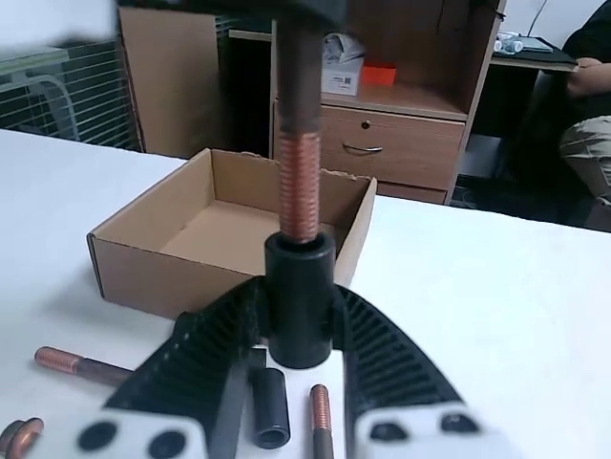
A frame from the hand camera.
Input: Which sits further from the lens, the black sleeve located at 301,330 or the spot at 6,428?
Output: The spot at 6,428.
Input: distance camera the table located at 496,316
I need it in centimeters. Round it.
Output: Approx. 30 centimeters.
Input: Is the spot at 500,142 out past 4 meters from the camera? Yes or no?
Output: No.
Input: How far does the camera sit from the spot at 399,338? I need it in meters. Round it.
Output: Approx. 0.11 meters.
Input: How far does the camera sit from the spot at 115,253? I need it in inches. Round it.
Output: Approx. 10 inches.
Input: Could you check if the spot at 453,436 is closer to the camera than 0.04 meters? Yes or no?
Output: No.
